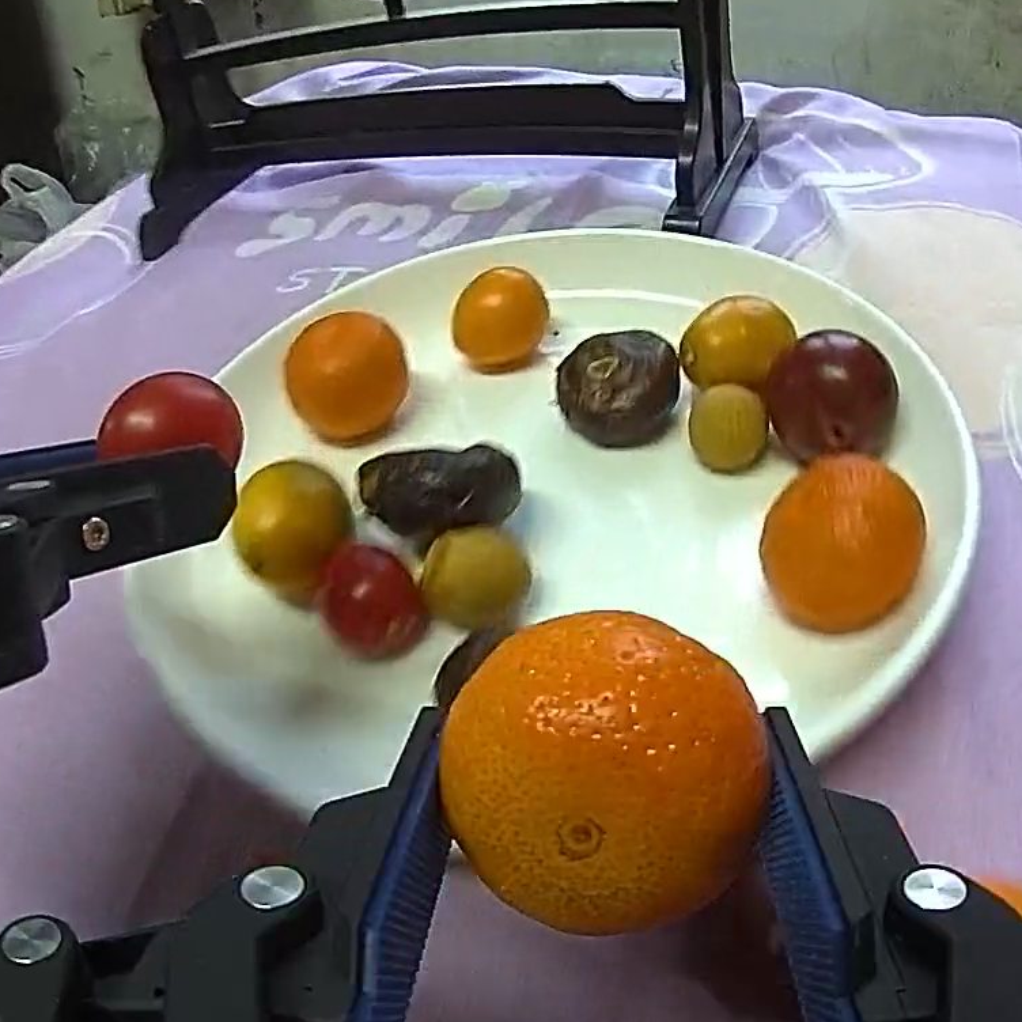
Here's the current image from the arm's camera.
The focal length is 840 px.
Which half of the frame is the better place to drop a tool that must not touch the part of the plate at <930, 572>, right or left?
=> Left.
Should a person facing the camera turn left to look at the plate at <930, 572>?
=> Yes.
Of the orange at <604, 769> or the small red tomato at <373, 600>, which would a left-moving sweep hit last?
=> The small red tomato.
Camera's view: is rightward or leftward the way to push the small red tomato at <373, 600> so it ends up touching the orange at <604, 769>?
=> Rightward.
